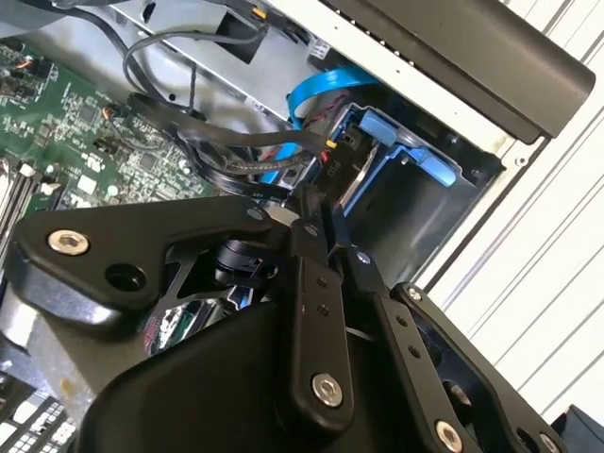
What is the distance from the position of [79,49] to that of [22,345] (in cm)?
30.3

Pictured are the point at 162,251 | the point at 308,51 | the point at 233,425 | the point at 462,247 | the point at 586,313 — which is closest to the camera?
the point at 233,425

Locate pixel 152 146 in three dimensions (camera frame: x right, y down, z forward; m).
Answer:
(-0.119, -0.063, 0.300)

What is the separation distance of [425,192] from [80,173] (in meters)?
0.273

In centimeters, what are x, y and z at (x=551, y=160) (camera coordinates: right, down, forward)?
(21.1, -5.4, 31.1)

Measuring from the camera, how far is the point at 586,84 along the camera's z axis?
14.1 centimetres

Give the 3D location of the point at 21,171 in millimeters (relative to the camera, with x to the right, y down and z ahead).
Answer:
(-223, -43, 295)

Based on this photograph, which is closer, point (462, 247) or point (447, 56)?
point (447, 56)

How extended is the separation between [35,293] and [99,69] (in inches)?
11.52

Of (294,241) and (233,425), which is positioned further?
(294,241)

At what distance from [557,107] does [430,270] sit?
0.263ft

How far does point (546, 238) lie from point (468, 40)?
260 mm

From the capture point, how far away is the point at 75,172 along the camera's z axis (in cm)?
30.9

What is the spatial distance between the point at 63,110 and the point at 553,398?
0.528 meters

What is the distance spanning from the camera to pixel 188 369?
0.065 metres

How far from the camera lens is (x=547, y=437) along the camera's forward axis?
81 mm

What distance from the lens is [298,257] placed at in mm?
103

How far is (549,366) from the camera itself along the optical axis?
36.5 centimetres

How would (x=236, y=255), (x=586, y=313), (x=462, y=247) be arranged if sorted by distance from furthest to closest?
(x=586, y=313) > (x=462, y=247) > (x=236, y=255)

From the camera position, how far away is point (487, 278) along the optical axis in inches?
13.52

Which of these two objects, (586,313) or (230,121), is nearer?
(230,121)

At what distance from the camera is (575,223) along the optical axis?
0.323m

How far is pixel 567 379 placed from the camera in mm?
370
